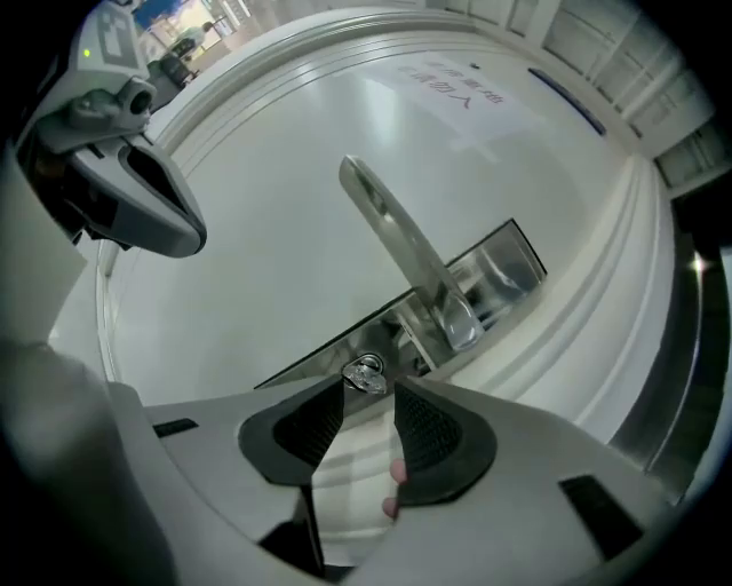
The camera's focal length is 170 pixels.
I want to know how far the metal plate at 508,263 is from the camera. Don't use digits. Fourteen centimetres.
Could you estimate how far the point at 233,299 is from the camera? Don't use digits. Seventeen centimetres.
Say the depth of the point at 496,158. Don't use digits. Fifteen centimetres.
The point at 493,168 — depth? Don't use digits. Fifteen centimetres.
